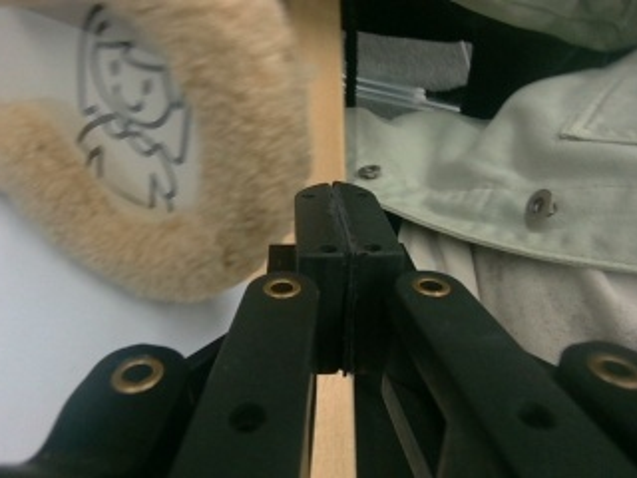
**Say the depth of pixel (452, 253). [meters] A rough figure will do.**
Its depth is about 0.26 meters.

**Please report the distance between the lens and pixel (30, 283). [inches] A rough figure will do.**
7 inches.

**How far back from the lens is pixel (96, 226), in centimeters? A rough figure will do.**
It's about 17 centimeters away.

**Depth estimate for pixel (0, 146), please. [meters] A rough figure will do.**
Roughly 0.17 meters.

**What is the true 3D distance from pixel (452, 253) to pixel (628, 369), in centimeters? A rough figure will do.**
Just about 20 centimeters.

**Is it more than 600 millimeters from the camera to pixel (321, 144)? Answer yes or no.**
no

